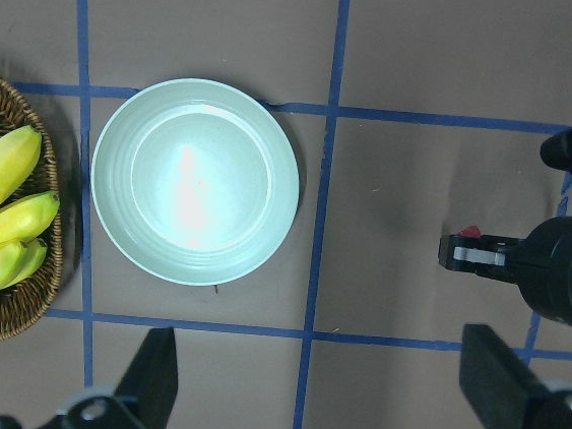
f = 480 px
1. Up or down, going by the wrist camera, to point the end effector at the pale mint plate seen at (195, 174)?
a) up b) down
a
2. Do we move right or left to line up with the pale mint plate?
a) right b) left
b
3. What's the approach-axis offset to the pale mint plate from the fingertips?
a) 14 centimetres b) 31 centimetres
b
